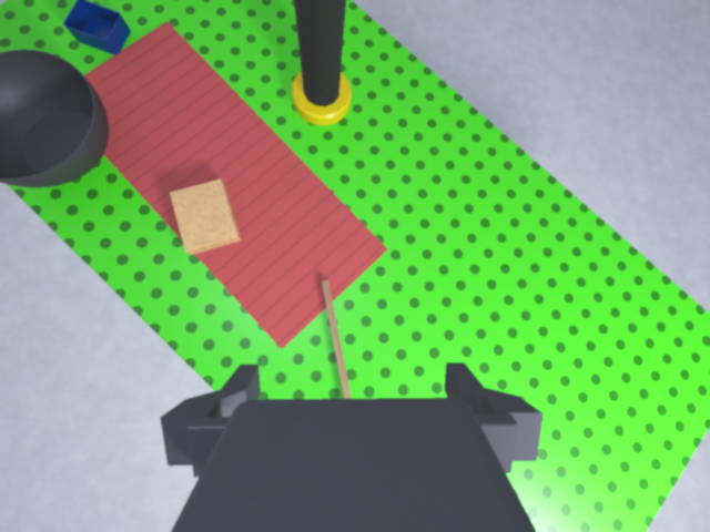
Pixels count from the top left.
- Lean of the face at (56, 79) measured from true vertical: 24°
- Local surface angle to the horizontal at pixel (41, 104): 48°
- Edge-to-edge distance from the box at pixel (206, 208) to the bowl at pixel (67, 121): 92 mm
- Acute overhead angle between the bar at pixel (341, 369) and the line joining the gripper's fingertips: 79°
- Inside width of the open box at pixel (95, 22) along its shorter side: 47 mm
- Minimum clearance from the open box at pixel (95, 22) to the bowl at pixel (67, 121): 82 mm
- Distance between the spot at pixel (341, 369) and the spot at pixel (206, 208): 282 mm
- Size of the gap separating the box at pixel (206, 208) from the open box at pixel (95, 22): 248 mm
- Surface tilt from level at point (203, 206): 0°
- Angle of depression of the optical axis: 79°
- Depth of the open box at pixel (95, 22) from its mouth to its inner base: 25 mm
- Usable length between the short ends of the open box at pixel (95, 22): 63 mm
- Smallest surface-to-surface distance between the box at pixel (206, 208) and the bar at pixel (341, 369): 128 mm
